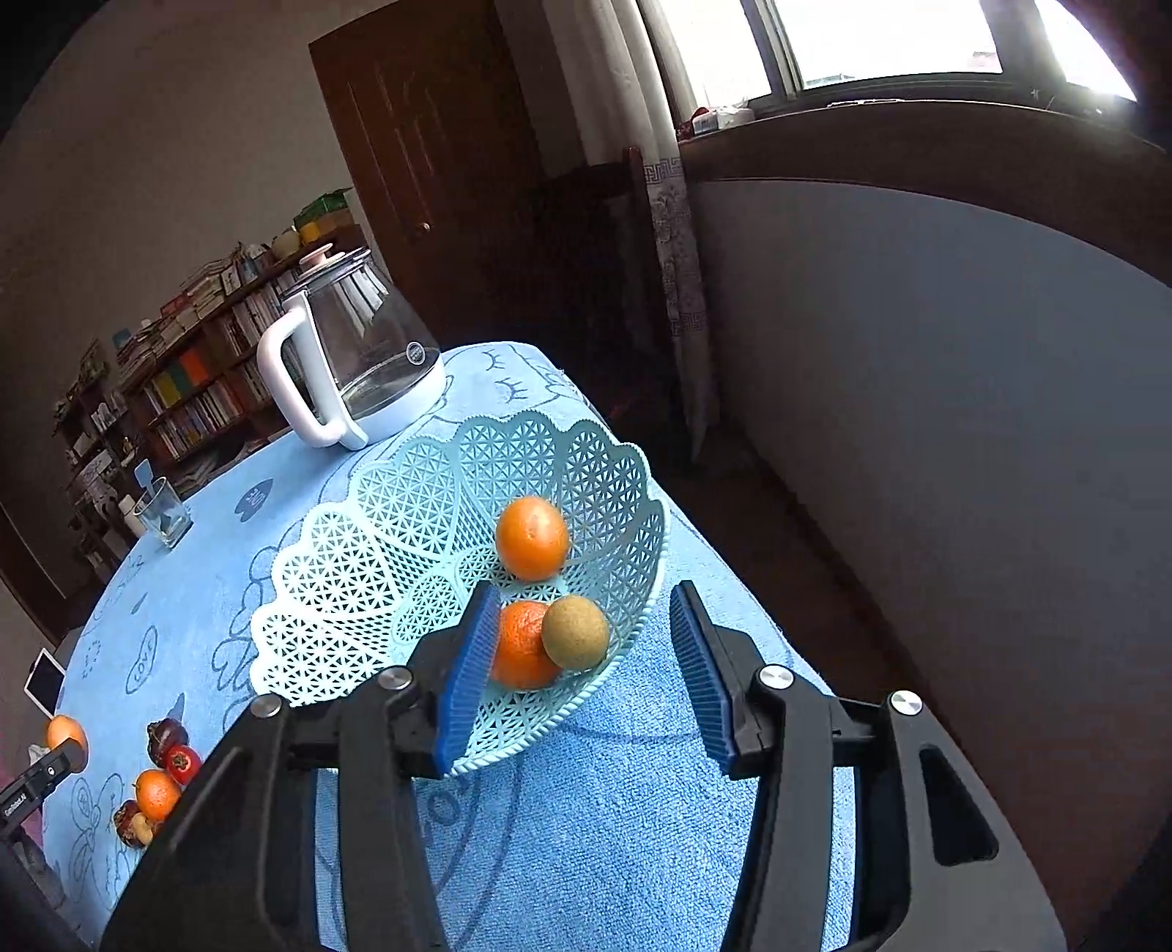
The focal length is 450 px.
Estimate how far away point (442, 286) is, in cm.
179.4
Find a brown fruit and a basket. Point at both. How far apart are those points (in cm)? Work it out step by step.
Brown fruit: at (576, 632), depth ≈ 14.8 cm
Basket: at (411, 513), depth ≈ 27.4 cm
Difference across the image ≈ 11.1 cm
Depth difference = 27.4 − 14.8 = 12.6 cm
Total distance = √(difference across the image² + depth difference²) = √(11.1² + 12.6²) = 16.8 cm
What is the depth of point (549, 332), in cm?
199.2
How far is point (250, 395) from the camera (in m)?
1.694
